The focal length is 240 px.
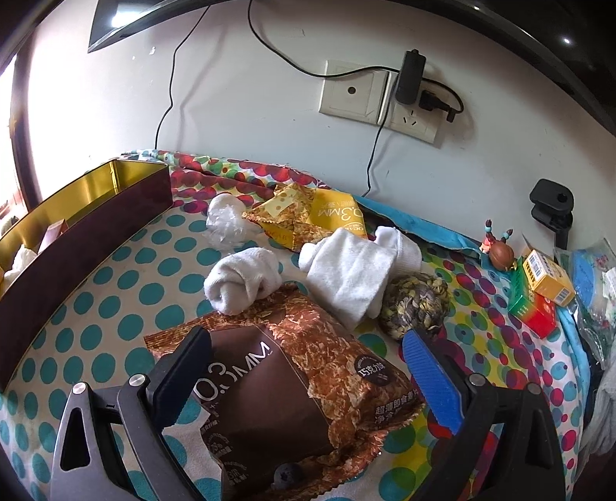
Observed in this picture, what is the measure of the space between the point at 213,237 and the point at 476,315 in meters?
0.27

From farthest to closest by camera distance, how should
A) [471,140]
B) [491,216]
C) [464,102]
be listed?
[491,216] > [471,140] > [464,102]

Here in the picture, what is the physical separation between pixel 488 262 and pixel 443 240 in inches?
3.20

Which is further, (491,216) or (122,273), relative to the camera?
(491,216)

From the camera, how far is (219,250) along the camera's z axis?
21.8 cm

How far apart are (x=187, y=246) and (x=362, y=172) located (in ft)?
0.85

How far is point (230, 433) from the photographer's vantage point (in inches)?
2.89

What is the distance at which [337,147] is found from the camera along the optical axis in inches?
12.84

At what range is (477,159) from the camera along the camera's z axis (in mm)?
266

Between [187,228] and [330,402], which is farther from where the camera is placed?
[187,228]

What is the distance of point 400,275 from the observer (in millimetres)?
168

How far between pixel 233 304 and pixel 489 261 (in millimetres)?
331

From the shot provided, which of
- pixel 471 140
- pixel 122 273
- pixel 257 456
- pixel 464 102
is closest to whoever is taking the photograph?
pixel 257 456

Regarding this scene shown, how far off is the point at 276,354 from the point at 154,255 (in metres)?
0.17

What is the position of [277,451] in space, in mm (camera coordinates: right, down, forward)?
(-13, 83, 73)

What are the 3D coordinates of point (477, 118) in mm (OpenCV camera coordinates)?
(235, -188, 233)

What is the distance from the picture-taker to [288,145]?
0.34 meters

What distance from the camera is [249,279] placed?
0.14 m

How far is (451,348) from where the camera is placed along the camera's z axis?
0.526ft

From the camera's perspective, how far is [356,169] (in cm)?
33.8

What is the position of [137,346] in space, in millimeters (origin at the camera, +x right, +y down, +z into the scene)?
(-119, 66, 126)

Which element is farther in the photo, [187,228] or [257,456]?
[187,228]

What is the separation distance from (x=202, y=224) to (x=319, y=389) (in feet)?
0.72
